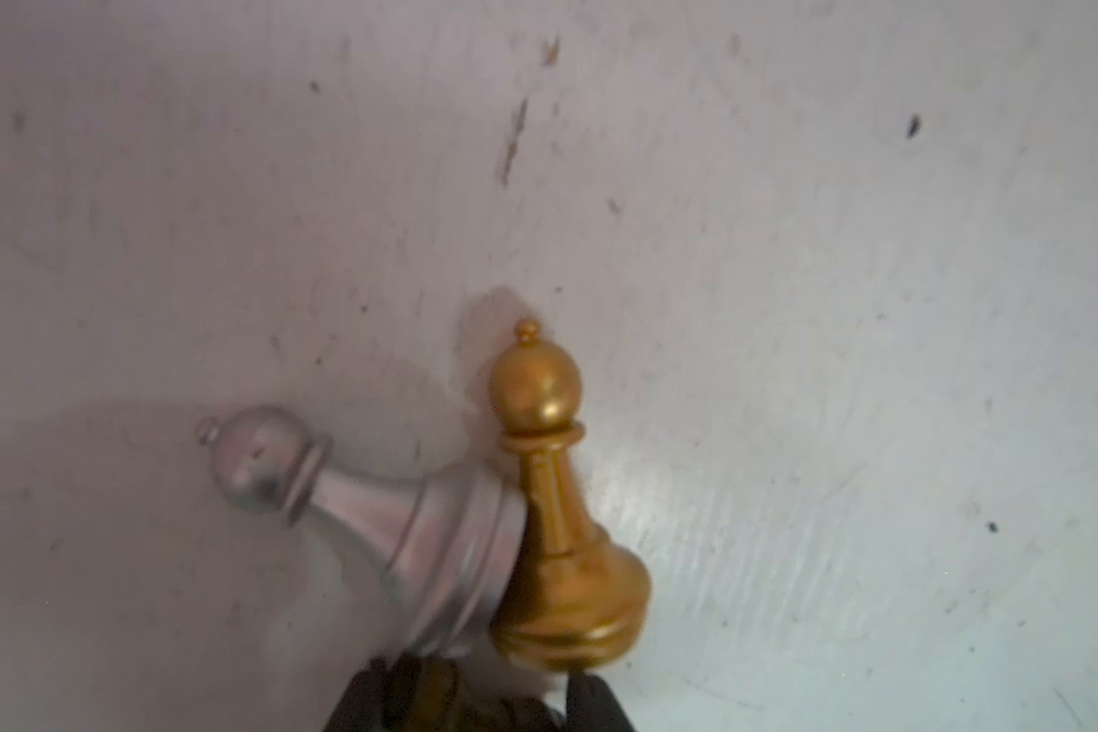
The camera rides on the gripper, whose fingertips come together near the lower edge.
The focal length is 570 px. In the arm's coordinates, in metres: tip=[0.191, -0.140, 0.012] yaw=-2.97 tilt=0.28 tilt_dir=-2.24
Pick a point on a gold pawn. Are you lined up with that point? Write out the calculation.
Gold pawn: pixel (567, 621)
Spot straight below the gripper: (472, 705)
Gap right in the picture ≈ 0.011 m
Gap up in the picture ≈ 0.022 m
Picture right, in the arm's axes = (cos(yaw), sin(yaw)) = (cos(-2.97), sin(-2.97)) = (-0.985, -0.171)
Picture up, in the arm's axes = (-sin(yaw), cos(yaw)) = (0.171, -0.985)
Move = gap right * picture right + gap up * picture up = 0.011 * (-0.985, -0.171) + 0.022 * (0.171, -0.985) = (-0.007, -0.024) m
Target = tip + move = (0.191, -0.140) + (-0.007, -0.024) = (0.184, -0.164) m
Distance to move = sqrt((-0.007)^2 + (-0.024)^2) = 0.025 m
Lined up (within 0.02 m)? 0.025 >= 0.02, so no
